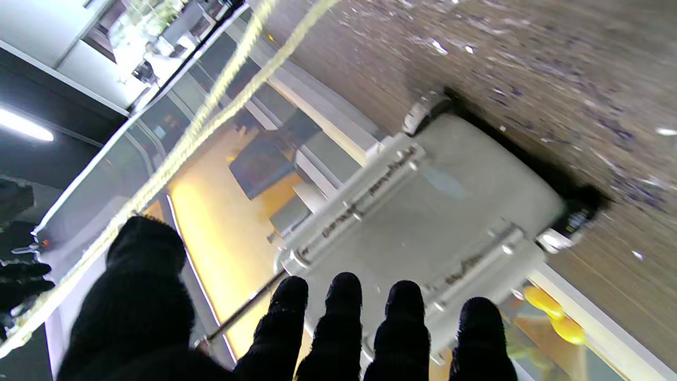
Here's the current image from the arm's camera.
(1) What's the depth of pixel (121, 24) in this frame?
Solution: Approximately 3.17 m.
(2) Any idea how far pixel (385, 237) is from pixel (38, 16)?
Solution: Approximately 4.24 m.
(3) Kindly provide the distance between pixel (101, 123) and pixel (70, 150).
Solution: Approximately 0.55 m.
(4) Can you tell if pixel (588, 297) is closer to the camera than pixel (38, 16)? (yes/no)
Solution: Yes.
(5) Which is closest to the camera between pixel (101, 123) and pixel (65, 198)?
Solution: Pixel (65, 198).
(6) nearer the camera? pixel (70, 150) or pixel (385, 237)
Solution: Pixel (385, 237).
